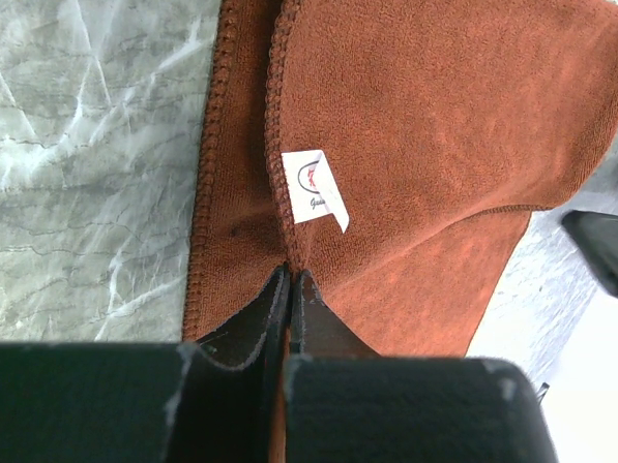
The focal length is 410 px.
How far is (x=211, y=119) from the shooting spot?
0.464ft

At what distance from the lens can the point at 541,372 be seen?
669mm

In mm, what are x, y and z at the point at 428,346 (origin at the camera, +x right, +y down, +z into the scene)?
(98, 95, 334)

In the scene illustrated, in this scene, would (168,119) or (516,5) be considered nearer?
(168,119)

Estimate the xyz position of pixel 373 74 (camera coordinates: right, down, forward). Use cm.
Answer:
(2.6, -6.4, 16.4)

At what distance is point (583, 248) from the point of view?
31.9 cm

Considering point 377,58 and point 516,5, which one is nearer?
point 377,58

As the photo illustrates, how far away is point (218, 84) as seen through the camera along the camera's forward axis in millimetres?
137

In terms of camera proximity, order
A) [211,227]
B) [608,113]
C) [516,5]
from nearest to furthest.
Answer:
1. [211,227]
2. [516,5]
3. [608,113]

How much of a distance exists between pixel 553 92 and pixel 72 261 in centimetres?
27.8

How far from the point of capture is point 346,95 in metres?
0.162

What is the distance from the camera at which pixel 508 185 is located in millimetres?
258

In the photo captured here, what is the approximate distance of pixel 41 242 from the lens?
12.9cm

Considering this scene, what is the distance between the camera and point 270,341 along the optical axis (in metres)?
0.082

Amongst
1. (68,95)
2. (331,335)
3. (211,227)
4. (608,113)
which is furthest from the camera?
(608,113)

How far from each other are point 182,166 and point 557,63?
23.1 centimetres

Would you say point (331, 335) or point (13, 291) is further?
point (13, 291)

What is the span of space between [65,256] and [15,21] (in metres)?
0.071

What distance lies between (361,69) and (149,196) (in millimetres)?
95

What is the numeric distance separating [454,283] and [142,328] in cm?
23.3

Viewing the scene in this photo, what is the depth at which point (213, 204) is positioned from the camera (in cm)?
15.6

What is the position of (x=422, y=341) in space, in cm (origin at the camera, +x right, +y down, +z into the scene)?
(9.1, 8.8, 32.5)
